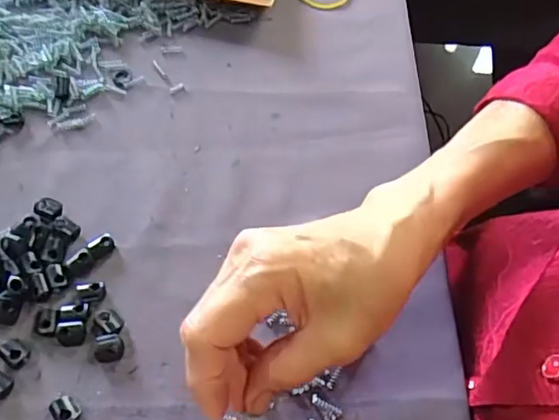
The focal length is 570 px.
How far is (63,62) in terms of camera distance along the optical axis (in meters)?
0.407

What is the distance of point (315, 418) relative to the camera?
0.992 ft

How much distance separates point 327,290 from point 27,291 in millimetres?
178

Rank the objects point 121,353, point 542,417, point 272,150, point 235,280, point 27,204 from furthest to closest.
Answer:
point 272,150 → point 27,204 → point 121,353 → point 542,417 → point 235,280

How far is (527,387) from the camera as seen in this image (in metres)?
0.269

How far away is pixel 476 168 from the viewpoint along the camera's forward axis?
277 millimetres

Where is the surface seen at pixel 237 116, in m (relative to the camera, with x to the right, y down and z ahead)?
(-0.029, -0.065, 0.396)

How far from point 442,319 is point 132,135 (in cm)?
22.9

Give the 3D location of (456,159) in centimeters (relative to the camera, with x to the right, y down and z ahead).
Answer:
(8.8, -2.5, 28.5)

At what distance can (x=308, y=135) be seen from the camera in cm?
39.2

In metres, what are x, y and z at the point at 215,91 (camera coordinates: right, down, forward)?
(-0.045, -0.084, 0.404)

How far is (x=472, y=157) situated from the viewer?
280 mm

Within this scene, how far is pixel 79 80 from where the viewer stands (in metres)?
0.397

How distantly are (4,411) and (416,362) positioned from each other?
21.9 cm

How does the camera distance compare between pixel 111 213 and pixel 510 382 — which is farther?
pixel 111 213

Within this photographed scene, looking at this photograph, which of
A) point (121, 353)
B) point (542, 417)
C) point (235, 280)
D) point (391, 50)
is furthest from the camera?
point (391, 50)

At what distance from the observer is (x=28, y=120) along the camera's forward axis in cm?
38.3

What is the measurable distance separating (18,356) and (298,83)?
0.817 feet

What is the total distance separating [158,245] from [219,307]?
0.130m

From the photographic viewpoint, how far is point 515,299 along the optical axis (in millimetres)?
352

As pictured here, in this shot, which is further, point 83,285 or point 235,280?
point 83,285

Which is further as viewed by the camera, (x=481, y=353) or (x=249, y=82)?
(x=249, y=82)
